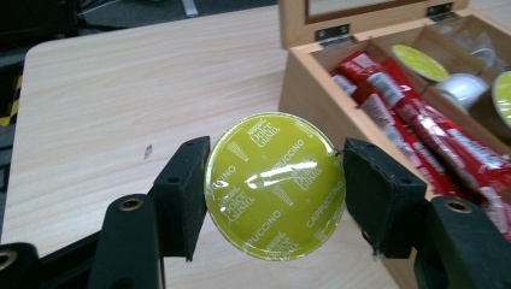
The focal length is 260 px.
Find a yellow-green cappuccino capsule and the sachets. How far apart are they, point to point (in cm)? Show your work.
Yellow-green cappuccino capsule: at (276, 184), depth ≈ 8.8 cm
Sachets: at (415, 121), depth ≈ 17.3 cm
Gap in the image plane ≈ 10.3 cm
Depth gap = 17.3 − 8.8 = 8.5 cm
Total distance = √(gap in the image plane² + depth gap²) = √(10.3² + 8.5²) = 13.4 cm
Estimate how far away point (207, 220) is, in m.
0.20
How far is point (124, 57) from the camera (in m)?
0.32
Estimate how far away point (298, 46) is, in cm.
22.6
